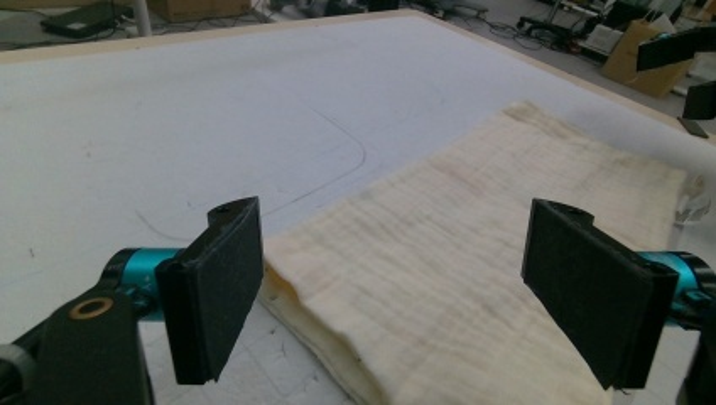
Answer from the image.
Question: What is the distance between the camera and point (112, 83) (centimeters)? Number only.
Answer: 26.7

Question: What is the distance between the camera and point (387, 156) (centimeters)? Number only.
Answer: 25.7

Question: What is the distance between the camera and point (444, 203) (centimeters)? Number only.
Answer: 22.9

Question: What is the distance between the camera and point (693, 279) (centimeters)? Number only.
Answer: 7.0

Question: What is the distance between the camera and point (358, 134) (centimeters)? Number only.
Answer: 27.2

